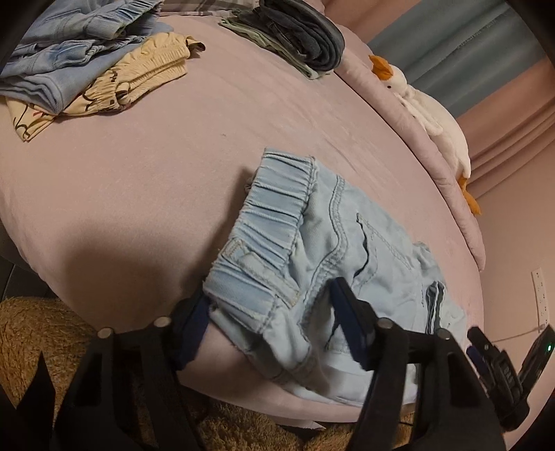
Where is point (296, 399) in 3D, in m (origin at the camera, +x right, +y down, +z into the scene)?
(0.012, 0.109, 0.102)

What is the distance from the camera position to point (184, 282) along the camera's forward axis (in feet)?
0.33

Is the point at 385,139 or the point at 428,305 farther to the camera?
the point at 385,139

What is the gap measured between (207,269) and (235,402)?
0.258ft

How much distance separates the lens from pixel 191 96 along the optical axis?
14.9cm

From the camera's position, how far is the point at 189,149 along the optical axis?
0.13m

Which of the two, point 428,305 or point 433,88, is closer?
point 428,305

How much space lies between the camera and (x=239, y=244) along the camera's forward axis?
0.321 ft

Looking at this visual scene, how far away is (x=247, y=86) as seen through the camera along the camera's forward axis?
0.20m

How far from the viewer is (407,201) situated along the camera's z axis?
12.73 inches

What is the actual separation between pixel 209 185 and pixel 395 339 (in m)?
0.13

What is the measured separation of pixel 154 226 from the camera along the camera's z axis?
0.10 m

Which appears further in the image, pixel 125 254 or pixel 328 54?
pixel 328 54

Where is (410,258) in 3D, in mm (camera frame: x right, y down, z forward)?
(137, 32, 188)

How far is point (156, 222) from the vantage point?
0.333 ft

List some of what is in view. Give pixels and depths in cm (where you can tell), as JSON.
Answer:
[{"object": "shaggy rug", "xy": [31, 333]}, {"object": "elastic waistband", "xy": [274, 222], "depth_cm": 10.7}]

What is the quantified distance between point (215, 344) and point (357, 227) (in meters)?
0.12

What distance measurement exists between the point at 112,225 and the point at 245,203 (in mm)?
73
